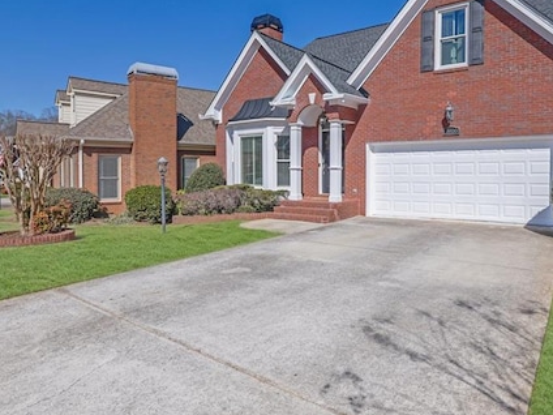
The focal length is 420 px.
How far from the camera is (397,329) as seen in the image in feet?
14.8

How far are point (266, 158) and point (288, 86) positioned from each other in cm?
311

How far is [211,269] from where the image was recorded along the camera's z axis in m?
7.54

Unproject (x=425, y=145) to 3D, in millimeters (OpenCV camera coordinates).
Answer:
(4677, -1943, 12567)

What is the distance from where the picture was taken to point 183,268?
771 centimetres

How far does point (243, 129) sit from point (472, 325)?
1386 cm

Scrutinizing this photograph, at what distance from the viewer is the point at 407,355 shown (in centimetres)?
390

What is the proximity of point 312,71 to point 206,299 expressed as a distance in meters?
9.66

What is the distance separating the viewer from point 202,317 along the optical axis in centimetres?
520

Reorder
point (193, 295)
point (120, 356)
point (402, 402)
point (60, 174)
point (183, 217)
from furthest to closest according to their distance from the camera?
point (60, 174), point (183, 217), point (193, 295), point (120, 356), point (402, 402)

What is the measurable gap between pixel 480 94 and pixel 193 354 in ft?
35.2

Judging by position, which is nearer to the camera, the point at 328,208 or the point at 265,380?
the point at 265,380

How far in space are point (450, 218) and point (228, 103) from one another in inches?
424

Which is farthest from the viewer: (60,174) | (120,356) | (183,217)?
(60,174)

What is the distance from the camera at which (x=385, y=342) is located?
166 inches

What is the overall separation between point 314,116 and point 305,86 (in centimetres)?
126

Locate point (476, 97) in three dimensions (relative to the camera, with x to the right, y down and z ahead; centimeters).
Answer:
(578, -318, 1136)

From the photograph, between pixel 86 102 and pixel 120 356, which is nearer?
pixel 120 356

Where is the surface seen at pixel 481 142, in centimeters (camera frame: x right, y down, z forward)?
(593, -186, 1141)

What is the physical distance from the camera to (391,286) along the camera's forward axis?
6052mm

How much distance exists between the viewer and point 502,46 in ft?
35.6

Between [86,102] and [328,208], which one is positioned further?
[86,102]

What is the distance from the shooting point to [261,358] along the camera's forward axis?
4047mm
